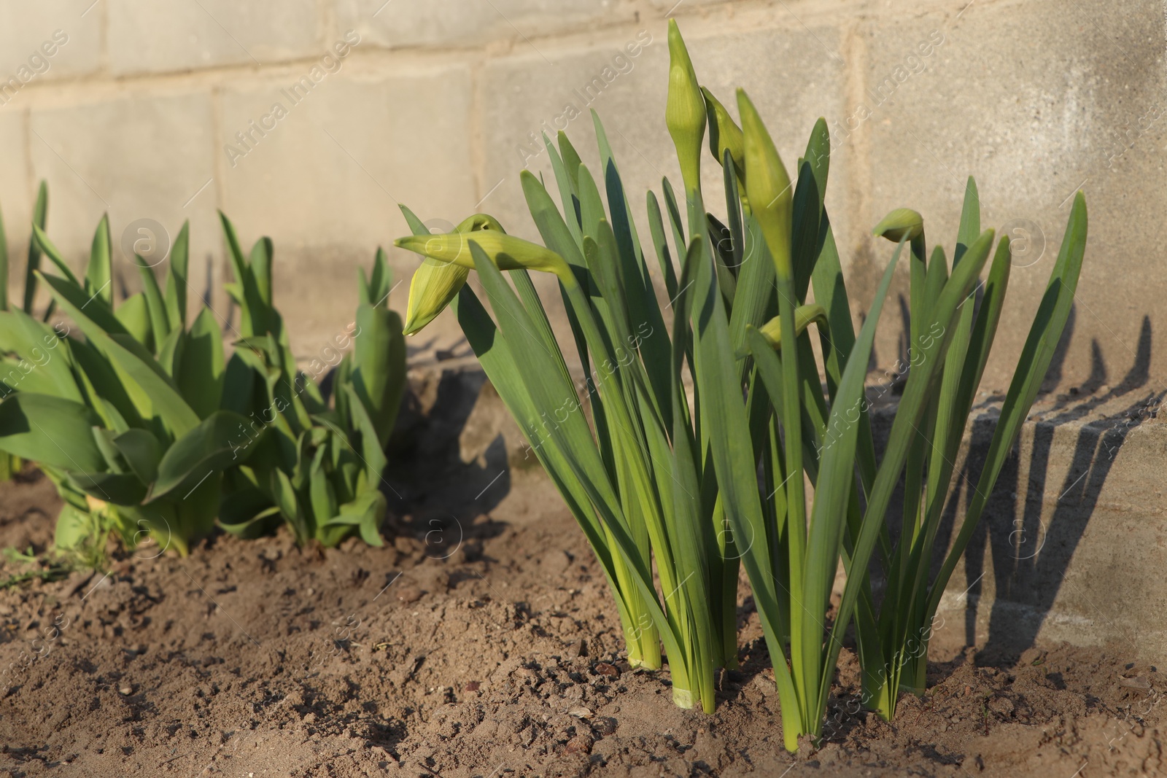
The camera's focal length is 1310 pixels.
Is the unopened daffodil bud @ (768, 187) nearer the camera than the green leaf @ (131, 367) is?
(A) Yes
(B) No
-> A
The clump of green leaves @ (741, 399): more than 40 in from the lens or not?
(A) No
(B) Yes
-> A
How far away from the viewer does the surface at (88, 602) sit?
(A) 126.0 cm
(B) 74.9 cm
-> B
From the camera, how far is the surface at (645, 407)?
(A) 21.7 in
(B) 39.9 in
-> A
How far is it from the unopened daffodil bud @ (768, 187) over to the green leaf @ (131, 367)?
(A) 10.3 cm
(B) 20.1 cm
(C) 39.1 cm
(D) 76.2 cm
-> C
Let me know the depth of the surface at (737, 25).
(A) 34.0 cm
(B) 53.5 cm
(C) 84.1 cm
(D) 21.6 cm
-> C
